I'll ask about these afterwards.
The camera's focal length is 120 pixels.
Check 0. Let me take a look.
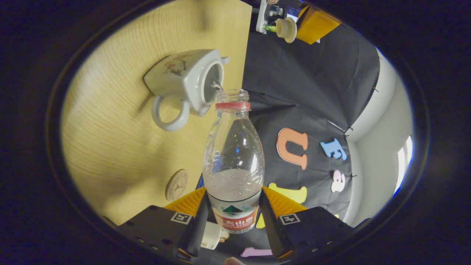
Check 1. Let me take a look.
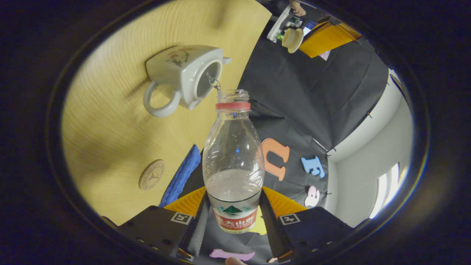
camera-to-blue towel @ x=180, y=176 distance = 37.7 centimeters.
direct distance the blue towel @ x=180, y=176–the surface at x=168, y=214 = 34.4 centimeters.
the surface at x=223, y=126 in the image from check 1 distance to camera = 10.1 centimeters.
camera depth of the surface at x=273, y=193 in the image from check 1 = 11.7 centimeters.
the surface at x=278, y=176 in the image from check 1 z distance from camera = 71.3 centimeters.
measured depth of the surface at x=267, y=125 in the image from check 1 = 77.4 centimeters.
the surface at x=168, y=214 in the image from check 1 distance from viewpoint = 6.7 centimeters.
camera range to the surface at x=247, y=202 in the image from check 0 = 10.4 centimeters.
